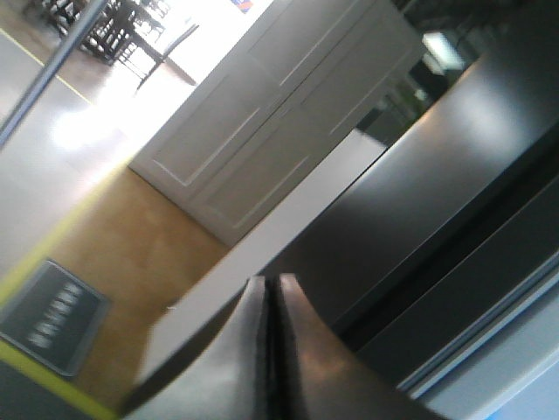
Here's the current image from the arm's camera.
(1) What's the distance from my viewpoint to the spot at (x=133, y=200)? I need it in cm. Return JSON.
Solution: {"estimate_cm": 246.3}
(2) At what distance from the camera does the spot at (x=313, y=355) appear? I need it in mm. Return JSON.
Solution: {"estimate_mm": 76}
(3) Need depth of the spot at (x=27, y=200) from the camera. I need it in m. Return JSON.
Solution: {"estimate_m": 1.765}
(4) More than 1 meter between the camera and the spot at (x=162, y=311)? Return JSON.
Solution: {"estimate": true}
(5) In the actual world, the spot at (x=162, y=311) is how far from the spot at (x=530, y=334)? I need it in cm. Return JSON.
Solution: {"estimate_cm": 154.8}
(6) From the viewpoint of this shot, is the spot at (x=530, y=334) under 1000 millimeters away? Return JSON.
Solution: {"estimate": true}
